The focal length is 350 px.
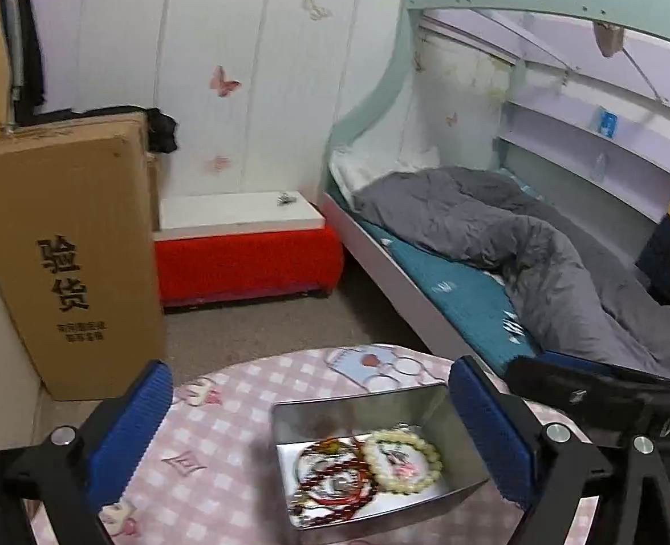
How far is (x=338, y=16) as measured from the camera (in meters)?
1.215

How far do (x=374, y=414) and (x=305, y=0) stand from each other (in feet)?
4.923

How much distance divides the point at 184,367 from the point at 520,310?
1131 mm

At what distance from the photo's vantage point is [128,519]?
0.177 meters

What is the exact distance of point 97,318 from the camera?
0.780 metres

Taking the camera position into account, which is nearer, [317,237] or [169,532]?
[169,532]

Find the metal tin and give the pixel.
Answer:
(429, 505)

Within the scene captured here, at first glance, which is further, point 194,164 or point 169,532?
point 194,164

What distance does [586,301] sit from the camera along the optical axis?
0.753 metres

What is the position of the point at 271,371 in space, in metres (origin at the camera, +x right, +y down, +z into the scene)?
(-0.061, 0.097, 0.332)

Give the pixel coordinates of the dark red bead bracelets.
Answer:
(332, 482)

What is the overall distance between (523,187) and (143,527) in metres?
2.191

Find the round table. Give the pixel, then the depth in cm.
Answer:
(218, 528), 19.5 cm

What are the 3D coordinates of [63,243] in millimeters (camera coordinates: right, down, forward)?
(-626, -63, 638)

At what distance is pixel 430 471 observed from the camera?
25.8 cm

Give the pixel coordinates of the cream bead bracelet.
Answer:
[403, 459]

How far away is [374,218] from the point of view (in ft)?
4.380

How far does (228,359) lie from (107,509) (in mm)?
1056

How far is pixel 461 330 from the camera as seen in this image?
0.914m

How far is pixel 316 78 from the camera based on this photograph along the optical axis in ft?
4.422

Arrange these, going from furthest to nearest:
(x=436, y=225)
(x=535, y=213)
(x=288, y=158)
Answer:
(x=288, y=158) > (x=535, y=213) > (x=436, y=225)
